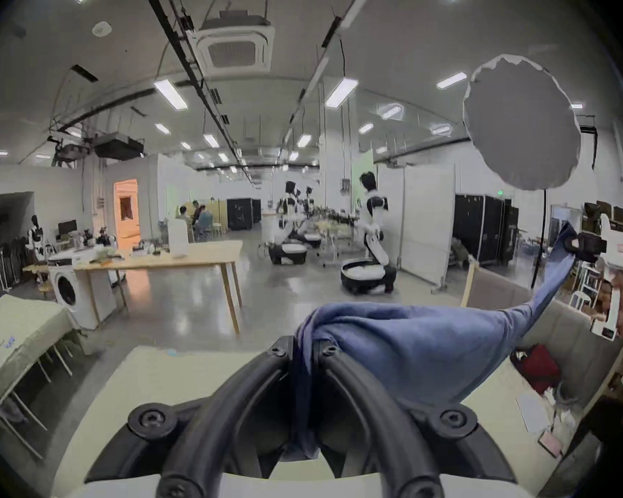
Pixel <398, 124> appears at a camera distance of 714.4 centimeters.
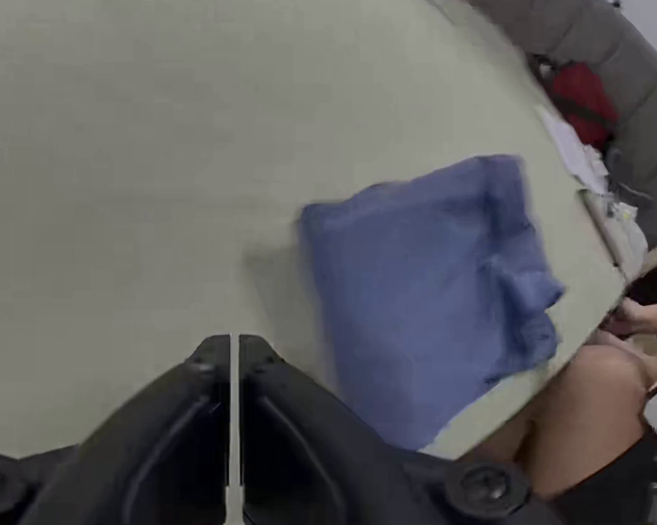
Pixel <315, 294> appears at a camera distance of 23.4 centimeters.
